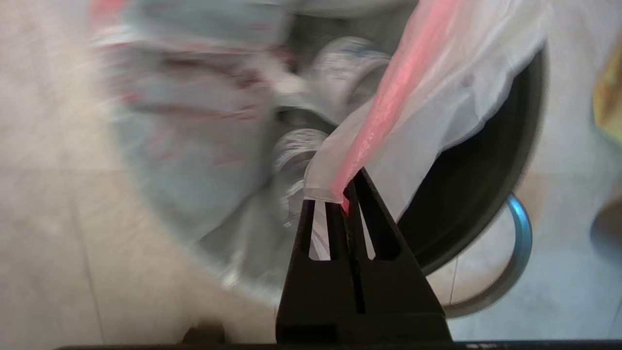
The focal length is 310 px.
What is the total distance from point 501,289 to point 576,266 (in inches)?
5.43

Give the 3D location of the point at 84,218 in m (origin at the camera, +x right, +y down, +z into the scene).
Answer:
(-0.356, 0.065, 0.477)

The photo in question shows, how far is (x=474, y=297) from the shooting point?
1.750 feet

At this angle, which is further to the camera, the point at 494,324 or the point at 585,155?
the point at 494,324

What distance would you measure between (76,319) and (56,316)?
0.033 metres

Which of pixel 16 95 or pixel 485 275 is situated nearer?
pixel 16 95

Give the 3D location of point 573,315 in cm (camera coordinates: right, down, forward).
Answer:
(48.0, 25.4, 55.2)

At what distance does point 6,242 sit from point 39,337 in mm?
189

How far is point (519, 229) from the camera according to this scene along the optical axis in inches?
18.99

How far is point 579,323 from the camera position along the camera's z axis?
558mm

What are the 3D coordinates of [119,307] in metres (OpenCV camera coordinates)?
(-0.333, 0.227, 0.527)

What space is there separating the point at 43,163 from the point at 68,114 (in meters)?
0.088

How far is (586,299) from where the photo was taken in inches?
21.30

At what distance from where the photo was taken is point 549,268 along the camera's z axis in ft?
1.699

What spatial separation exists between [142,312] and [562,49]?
0.762 metres

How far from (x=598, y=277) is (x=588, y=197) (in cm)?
16.7

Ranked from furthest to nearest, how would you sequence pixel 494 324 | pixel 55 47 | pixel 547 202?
1. pixel 494 324
2. pixel 547 202
3. pixel 55 47

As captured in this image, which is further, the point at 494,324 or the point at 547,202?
the point at 494,324

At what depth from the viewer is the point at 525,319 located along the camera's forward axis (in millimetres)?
552

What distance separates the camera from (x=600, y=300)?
54.3 cm

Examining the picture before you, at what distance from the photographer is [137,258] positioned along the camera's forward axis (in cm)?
50.0

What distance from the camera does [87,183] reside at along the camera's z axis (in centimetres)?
46.0

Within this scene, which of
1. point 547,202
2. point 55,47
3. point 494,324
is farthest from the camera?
point 494,324
